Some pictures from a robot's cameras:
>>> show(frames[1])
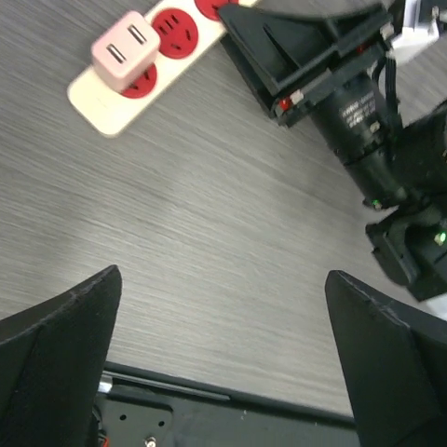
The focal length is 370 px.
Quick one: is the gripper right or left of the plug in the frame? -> right
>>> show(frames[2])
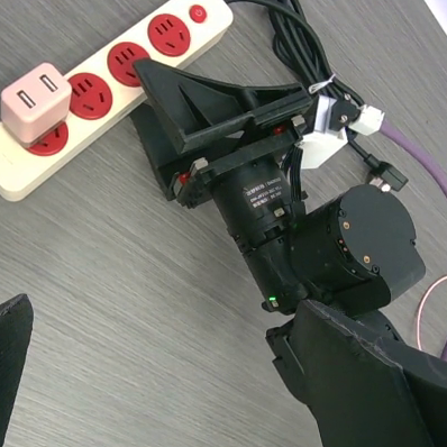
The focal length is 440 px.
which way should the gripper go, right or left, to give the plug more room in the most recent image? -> right
